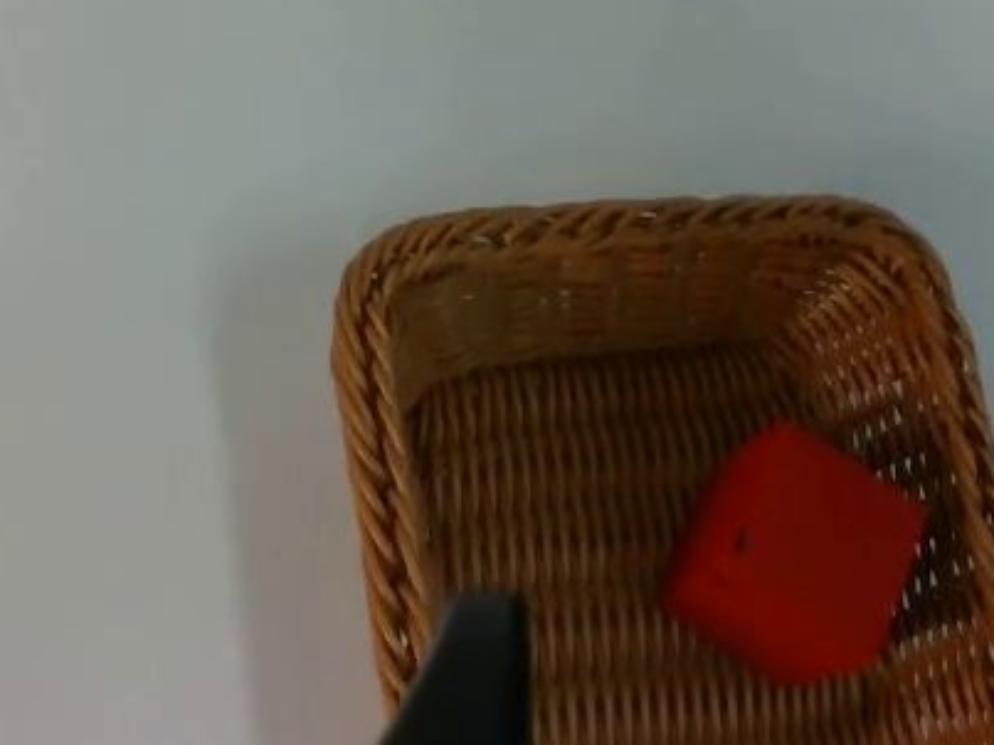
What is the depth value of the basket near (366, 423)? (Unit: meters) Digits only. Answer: 0.391
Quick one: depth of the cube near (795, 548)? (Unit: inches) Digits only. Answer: 15.9
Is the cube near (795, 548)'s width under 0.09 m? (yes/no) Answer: yes
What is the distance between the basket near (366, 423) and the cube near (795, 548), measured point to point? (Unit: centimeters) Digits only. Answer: 11.9
